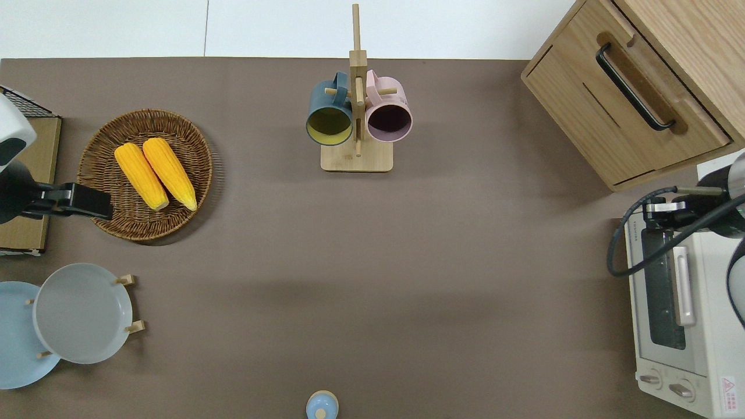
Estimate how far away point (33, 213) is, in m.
0.439
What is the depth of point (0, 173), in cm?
38.0
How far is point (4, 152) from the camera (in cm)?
35.2
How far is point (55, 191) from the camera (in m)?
0.432
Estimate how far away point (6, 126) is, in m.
0.347
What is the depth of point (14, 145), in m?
0.354
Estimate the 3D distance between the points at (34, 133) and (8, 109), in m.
0.027
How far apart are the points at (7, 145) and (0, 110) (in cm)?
3.2
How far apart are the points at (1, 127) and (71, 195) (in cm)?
10.2
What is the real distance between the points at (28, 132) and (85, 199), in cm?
11.2
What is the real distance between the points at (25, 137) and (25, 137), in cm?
0.1
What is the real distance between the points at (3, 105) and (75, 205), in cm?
11.8
